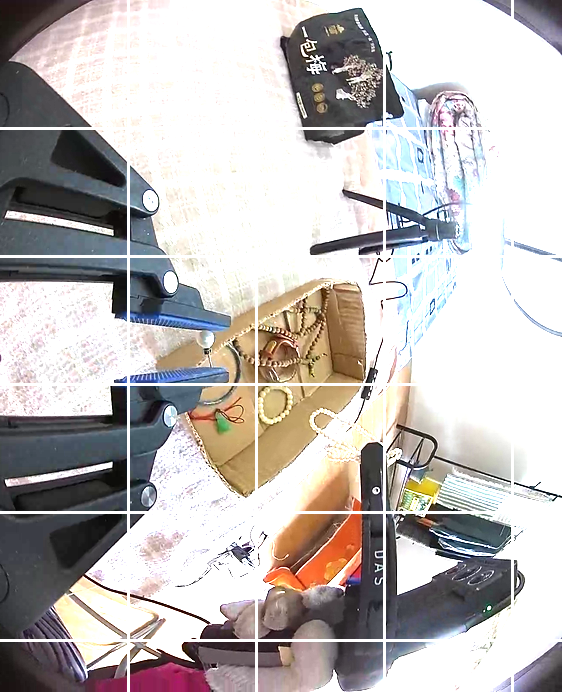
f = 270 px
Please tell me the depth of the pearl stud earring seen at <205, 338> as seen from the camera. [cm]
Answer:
11.9 cm
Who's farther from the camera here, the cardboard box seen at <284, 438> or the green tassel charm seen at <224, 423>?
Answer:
The cardboard box
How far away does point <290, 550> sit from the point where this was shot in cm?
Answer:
117.1 cm
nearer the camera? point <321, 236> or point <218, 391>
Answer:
Point <218, 391>
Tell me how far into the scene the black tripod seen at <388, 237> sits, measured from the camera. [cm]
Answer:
31.4 cm
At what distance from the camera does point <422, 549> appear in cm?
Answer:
200.8 cm
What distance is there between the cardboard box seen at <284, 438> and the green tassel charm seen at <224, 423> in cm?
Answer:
8.7 cm
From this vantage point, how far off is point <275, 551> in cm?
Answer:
107.2 cm
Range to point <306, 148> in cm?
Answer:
29.8 cm
